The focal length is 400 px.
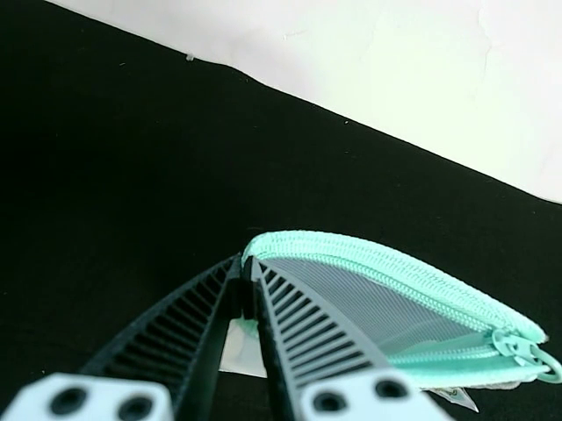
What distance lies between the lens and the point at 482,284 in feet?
0.814

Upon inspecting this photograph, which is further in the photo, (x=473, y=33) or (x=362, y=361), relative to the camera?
(x=473, y=33)

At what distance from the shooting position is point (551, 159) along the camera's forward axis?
0.268 metres

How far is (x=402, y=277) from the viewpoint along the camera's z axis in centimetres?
16.1

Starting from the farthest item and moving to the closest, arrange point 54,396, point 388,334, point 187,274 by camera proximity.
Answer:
point 187,274 → point 388,334 → point 54,396

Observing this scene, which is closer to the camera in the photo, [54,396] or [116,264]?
[54,396]

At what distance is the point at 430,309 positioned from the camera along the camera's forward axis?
163mm

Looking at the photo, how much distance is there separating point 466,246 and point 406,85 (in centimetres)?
11.2

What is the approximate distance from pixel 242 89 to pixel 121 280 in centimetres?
13.4

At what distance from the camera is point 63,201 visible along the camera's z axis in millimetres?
223

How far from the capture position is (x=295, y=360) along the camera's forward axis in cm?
8.8

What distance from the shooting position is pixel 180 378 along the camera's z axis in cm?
8.5

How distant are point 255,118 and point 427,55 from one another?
126mm

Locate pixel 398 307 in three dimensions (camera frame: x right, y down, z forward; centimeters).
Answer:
(4.9, 4.0, 16.4)

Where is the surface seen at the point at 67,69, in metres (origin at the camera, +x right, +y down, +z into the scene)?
(-0.124, -0.082, 0.234)

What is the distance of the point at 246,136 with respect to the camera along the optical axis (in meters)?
0.242

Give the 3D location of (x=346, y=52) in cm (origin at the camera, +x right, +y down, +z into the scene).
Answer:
(4.4, -10.3, 26.1)

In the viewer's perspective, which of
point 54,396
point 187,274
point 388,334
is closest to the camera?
point 54,396

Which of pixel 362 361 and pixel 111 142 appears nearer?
pixel 362 361

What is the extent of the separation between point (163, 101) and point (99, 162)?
2.04 inches

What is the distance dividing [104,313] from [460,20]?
297mm

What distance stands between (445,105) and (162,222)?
0.645 feet

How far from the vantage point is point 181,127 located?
0.778 feet
